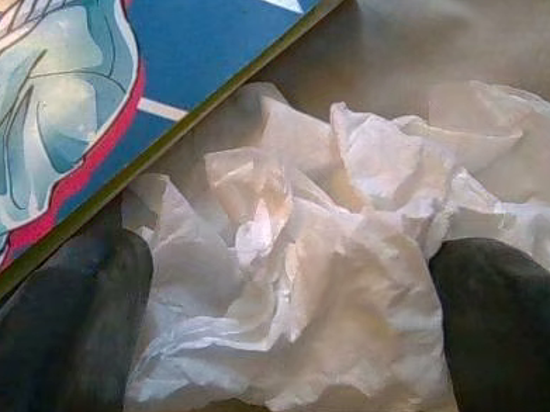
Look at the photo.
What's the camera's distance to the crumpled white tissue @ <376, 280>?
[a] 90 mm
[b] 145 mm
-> [a] 90 mm
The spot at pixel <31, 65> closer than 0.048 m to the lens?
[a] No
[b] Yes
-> [a] No
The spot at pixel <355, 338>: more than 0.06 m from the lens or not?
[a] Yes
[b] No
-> [a] Yes
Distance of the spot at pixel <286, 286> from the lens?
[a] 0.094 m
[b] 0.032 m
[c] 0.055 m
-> [a] 0.094 m
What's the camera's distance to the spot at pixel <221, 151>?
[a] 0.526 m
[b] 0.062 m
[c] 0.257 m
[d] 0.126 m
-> [d] 0.126 m
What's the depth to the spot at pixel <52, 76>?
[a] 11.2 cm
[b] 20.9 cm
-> [a] 11.2 cm
